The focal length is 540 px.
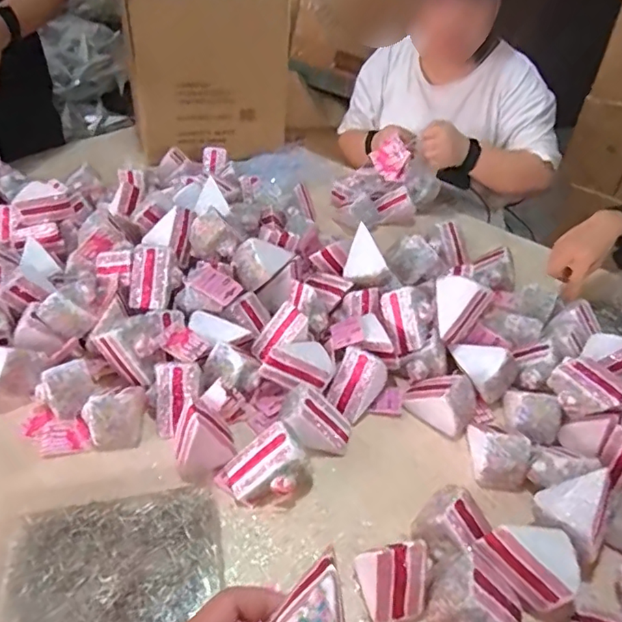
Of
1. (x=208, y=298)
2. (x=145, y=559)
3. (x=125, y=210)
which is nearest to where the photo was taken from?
(x=145, y=559)

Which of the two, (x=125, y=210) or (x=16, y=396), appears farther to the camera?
(x=125, y=210)

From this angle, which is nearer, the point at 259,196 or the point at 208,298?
the point at 208,298

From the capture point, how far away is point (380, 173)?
45.58 inches

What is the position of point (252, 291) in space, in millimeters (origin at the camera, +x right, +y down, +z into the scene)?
(-88, -29, 812)

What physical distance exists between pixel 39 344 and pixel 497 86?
1094 millimetres

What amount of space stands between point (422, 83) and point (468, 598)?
3.773 ft

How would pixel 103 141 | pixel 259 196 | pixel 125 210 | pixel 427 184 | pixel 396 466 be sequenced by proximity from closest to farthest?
1. pixel 396 466
2. pixel 125 210
3. pixel 259 196
4. pixel 427 184
5. pixel 103 141

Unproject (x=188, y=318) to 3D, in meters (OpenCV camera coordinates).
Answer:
(-0.171, 0.010, 0.755)

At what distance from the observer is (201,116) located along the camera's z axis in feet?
4.168

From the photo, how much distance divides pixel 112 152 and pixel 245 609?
134.4cm

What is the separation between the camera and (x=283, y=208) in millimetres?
1058

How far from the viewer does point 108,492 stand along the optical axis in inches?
23.80

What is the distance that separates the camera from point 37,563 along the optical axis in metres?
0.536

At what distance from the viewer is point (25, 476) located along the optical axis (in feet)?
2.025

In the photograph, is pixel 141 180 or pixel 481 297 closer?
pixel 481 297

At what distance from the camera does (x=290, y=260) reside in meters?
0.848

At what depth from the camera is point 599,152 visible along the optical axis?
7.885ft

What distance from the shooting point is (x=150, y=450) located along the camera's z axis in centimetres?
64.9

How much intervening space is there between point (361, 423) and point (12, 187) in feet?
2.730

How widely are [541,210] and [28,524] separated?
2570 mm

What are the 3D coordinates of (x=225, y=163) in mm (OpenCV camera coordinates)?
(-195, -334, 1219)

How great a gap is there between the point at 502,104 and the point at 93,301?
3.224ft
